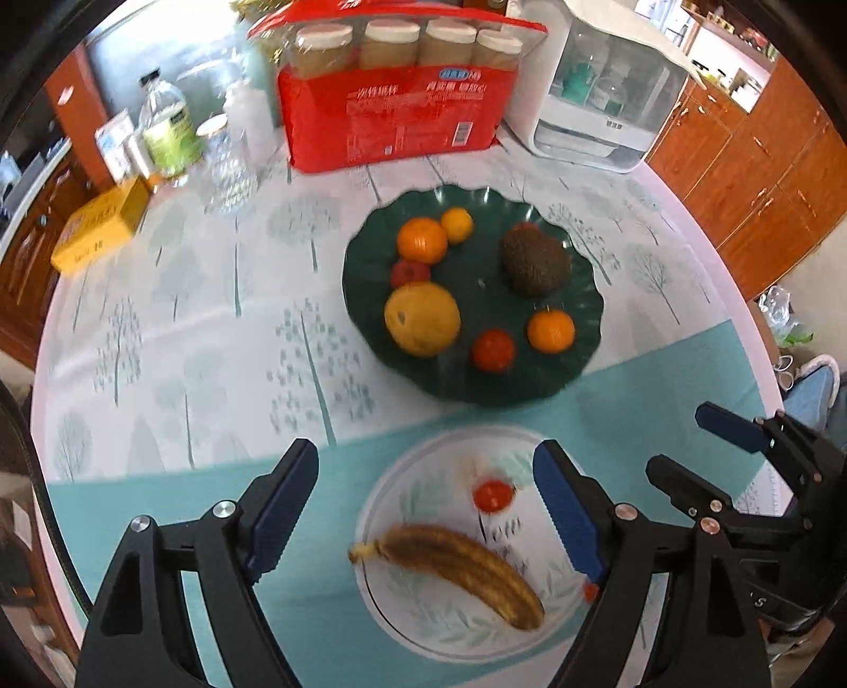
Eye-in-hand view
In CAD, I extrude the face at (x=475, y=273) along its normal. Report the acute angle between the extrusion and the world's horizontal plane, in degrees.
approx. 89 degrees
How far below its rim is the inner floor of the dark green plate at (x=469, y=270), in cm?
approx. 1.9cm
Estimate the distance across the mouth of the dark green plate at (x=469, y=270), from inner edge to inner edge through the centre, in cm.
approx. 22.3cm
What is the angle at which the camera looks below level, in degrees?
approx. 65 degrees
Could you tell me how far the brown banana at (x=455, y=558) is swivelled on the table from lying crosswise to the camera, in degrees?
approx. 26 degrees
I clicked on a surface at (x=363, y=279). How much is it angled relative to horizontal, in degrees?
approx. 20 degrees
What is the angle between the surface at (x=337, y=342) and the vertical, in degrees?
approx. 90 degrees
